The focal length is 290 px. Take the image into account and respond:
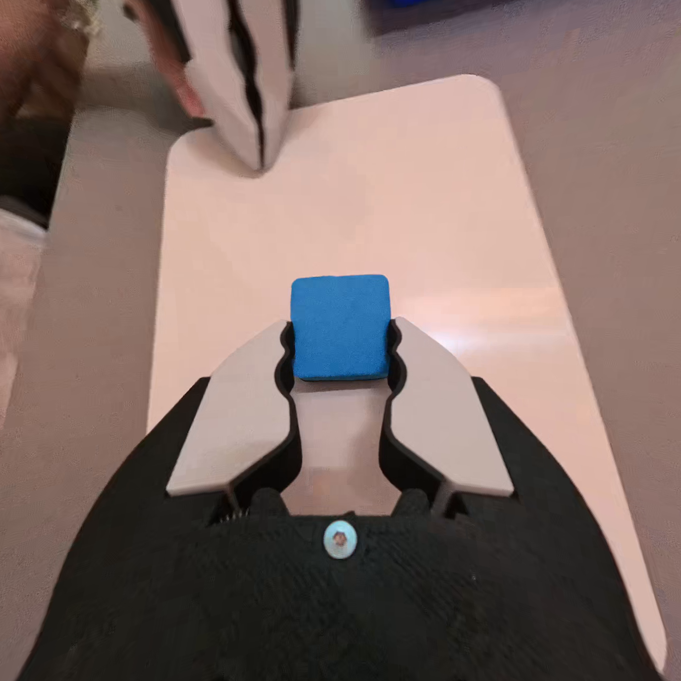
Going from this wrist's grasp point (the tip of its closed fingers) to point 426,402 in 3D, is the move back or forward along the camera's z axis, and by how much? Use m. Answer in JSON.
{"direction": "back", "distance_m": 0.062}

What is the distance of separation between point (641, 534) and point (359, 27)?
35.5 cm

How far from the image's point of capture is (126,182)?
210mm

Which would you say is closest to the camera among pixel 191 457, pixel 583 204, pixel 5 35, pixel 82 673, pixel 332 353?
pixel 82 673

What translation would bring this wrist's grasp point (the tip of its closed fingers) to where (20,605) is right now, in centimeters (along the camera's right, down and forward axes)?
(-16.5, 14.3, 0.2)

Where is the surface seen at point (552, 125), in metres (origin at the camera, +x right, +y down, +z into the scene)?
(0.130, -0.132, 0.175)

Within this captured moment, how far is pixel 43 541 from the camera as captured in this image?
0.153 metres

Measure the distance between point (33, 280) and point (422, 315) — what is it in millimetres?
295

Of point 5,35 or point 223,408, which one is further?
point 5,35

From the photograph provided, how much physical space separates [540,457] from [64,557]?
0.741ft

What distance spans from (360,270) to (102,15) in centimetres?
36.6

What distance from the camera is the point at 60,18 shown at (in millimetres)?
204

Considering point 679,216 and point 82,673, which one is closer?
point 82,673

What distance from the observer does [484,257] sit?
0.524 feet

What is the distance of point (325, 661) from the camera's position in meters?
0.038

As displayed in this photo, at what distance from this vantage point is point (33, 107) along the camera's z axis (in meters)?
0.323

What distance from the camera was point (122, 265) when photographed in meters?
0.192

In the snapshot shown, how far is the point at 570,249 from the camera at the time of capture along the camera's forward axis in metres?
0.155

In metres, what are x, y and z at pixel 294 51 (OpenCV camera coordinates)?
(-0.028, -0.174, 0.172)

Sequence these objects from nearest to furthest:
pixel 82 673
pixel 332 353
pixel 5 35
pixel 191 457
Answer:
pixel 82 673 < pixel 191 457 < pixel 332 353 < pixel 5 35

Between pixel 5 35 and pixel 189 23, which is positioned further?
pixel 5 35

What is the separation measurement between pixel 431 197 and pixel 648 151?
0.402 ft

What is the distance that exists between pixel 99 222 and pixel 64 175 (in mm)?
63

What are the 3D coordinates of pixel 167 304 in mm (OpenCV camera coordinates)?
(-109, -22, 179)

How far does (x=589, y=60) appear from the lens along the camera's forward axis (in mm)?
184

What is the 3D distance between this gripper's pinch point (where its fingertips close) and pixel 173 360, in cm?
10.4

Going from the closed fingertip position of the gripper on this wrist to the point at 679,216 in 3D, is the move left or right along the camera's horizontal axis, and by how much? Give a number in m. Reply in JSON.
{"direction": "right", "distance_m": 0.179}
